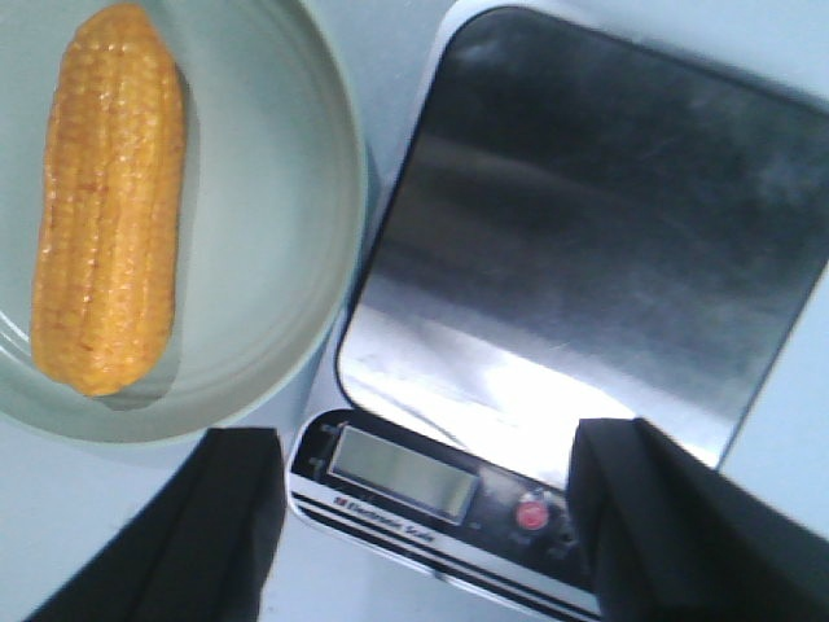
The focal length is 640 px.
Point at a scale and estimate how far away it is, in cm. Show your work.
Pixel: (602, 240)
Edge pixels: (469, 589), (670, 55)
Apparent size = sqrt((670 - 469)**2 + (589 - 55)**2) = 571 px
True size ~ 20.0 cm
Depth = focal length * true size / apparent size = 640 * 20.0 / 571 = 22.4 cm
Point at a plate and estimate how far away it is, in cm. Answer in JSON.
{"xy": [275, 167], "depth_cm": 24.4}
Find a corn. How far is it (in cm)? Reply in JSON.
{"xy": [105, 271], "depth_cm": 22.0}
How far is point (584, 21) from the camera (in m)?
0.197
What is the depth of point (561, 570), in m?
0.241
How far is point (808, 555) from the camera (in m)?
0.077
